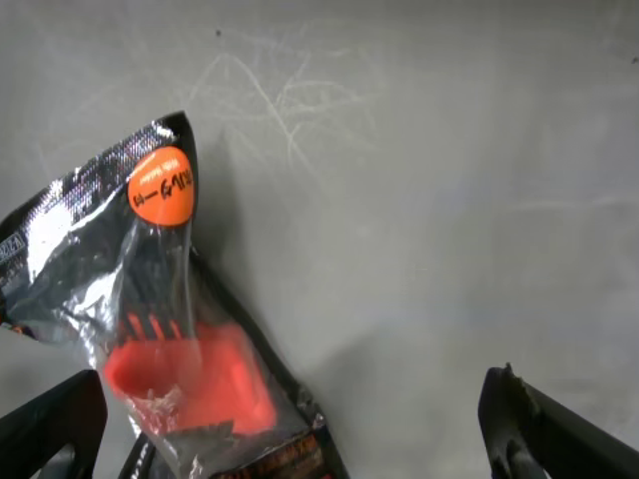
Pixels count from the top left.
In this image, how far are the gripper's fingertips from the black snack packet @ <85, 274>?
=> Measured at the fingertips, my distance to the black snack packet @ <85, 274> is 5.7 cm.
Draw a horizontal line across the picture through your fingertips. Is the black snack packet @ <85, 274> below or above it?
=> In the picture, the black snack packet @ <85, 274> is above the fingertips.
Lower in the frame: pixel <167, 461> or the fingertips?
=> Pixel <167, 461> is lower in the frame.
